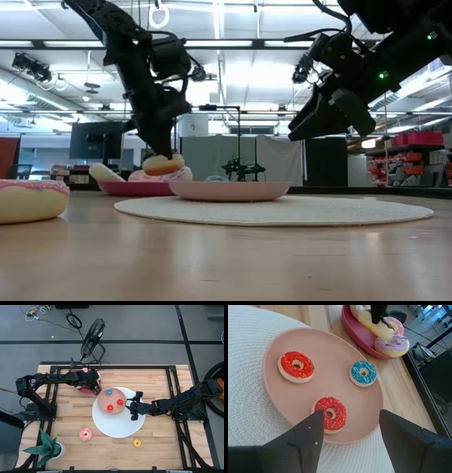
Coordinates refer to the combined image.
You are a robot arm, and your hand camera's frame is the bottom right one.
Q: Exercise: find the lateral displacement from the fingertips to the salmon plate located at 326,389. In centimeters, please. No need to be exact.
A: It's 3 centimeters left.
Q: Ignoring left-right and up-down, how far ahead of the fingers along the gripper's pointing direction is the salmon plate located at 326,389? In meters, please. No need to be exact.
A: The salmon plate located at 326,389 is 0.12 meters ahead.
